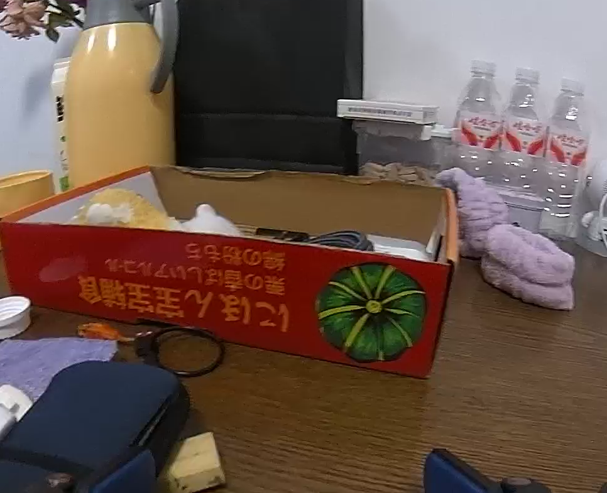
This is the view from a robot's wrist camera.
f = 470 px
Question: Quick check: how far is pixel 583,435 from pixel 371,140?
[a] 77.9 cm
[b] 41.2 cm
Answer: [b] 41.2 cm

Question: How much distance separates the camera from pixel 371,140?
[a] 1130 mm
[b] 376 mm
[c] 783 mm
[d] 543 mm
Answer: [d] 543 mm

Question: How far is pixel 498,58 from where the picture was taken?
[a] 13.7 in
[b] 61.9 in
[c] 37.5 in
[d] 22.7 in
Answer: [d] 22.7 in

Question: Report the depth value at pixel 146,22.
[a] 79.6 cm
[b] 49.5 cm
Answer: [b] 49.5 cm

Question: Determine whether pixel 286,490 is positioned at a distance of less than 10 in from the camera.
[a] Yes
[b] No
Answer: [a] Yes

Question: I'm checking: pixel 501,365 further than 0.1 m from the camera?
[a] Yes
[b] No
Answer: [a] Yes

